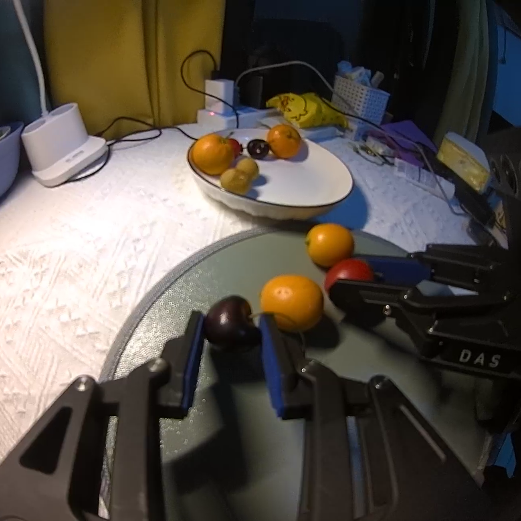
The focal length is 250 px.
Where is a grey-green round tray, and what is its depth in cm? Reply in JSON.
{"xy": [231, 458], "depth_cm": 9.4}
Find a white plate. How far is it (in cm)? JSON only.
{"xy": [302, 187], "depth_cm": 25.0}
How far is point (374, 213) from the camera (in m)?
0.244
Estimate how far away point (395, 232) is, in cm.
22.6
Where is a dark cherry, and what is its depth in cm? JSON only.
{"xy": [229, 328], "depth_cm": 11.0}
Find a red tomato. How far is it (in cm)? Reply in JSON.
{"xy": [349, 268], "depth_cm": 14.4}
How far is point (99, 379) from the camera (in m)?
0.113
